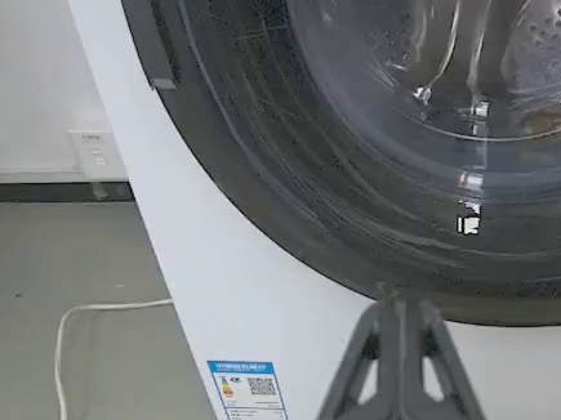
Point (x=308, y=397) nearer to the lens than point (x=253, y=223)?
no
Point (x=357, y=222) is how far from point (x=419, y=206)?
I'd say 4.9cm.
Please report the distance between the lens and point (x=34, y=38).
Looks like 117.4cm.
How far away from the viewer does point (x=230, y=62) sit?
45.5cm.
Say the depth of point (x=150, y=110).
That's 50.8cm.
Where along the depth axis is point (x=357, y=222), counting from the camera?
Roughly 48.0cm from the viewpoint.
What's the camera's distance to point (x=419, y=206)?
It's roughly 47.9cm from the lens.
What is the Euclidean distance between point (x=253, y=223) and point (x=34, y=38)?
My estimate is 82.0cm.
